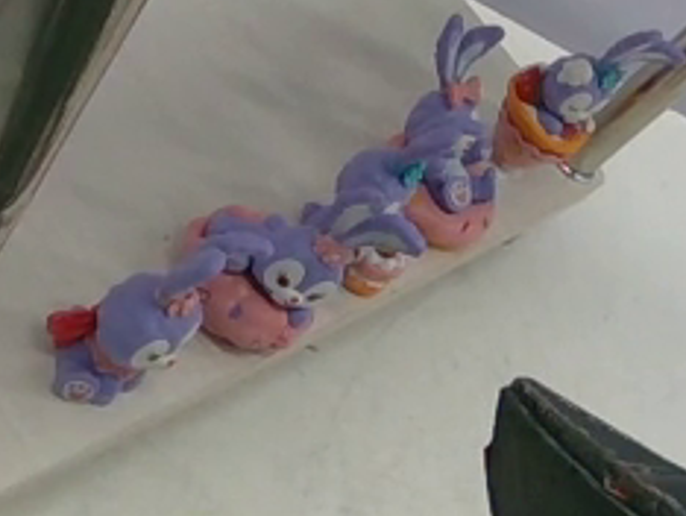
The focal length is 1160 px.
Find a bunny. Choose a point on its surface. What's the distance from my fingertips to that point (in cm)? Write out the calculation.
Where the fingertips would meet: pixel (172, 398), depth: about 14.9 cm
Bunny: pixel (109, 341), depth: about 36.7 cm
Forward = object depth - fingertip depth = 36.7 - 14.9 = 21.8 cm
Right of the fingertips: about -2.7 cm
Down from the fingertips: about 0.7 cm
Total distance = sqrt(forward^2 + right^2 + down^2) = sqrt(21.8^2 + (-2.7)^2 + 0.7^2) = 22.0 cm
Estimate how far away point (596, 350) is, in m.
0.656
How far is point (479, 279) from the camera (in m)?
0.639
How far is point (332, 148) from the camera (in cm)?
53.5
